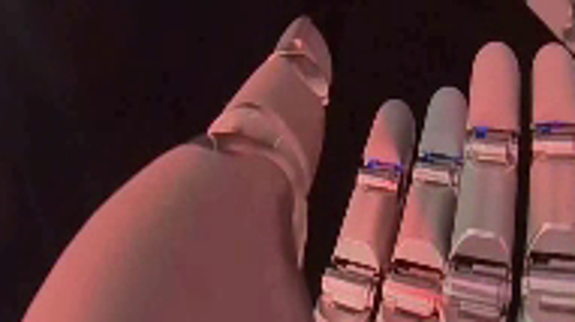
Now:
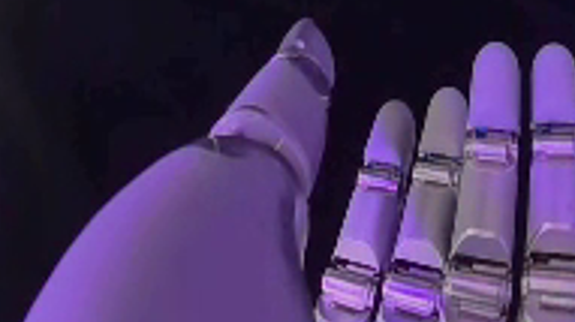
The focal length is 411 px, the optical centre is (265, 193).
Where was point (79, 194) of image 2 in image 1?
[112, 156]
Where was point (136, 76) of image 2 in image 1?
[167, 40]
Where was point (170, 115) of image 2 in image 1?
[201, 79]
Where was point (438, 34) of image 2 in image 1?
[464, 3]
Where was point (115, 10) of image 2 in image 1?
out of view
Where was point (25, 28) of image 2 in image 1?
out of view
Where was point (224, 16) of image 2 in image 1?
out of view
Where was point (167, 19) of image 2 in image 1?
out of view
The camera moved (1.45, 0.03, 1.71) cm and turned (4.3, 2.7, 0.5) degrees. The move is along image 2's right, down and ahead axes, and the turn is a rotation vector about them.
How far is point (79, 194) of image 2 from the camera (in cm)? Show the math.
In image 1: (112, 156)
Lens distortion: too large to triangulate
Depth ≈ 58.5 cm
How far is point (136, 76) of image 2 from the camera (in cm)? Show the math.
In image 1: (167, 40)
Lens distortion: too large to triangulate
Depth ≈ 60.7 cm
